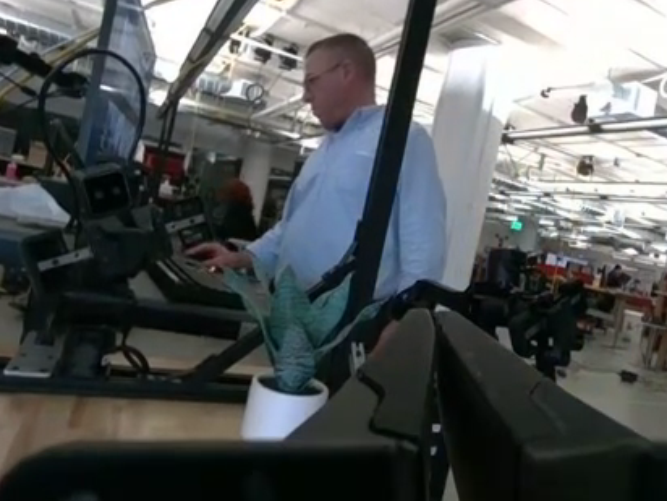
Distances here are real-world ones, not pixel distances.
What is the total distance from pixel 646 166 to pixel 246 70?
3687mm

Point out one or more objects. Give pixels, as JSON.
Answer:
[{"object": "person", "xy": [348, 187]}]

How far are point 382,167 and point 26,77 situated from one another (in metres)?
0.958

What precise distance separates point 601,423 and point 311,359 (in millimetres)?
626

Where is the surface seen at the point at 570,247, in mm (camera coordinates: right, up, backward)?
(2234, 29, -4731)

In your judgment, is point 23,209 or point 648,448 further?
point 23,209

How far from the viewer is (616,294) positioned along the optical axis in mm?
4241

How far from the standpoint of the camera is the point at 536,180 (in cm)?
478.7

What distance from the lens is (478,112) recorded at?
3.618m

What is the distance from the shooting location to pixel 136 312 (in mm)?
774

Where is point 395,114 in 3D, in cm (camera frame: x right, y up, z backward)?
(8.3, 17.8, -68.1)

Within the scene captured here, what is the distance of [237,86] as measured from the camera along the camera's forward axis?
4.802m

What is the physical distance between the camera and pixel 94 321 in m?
0.737

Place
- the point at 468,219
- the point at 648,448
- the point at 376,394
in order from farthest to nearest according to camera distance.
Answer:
the point at 468,219 > the point at 376,394 > the point at 648,448

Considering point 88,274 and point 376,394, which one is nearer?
point 376,394

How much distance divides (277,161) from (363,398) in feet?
15.581

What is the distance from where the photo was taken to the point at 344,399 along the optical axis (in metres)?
0.068

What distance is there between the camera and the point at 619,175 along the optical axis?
448.5cm
